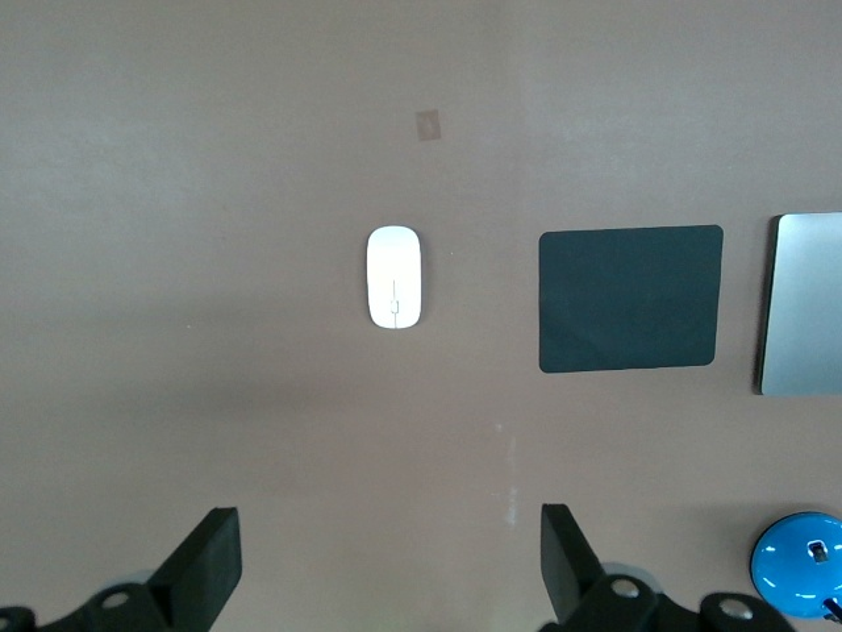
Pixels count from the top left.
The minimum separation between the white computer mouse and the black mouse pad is 13.2 cm.
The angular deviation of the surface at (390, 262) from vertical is 89°.
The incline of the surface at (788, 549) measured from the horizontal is 10°.
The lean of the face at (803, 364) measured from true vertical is 89°.
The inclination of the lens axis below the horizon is 78°.
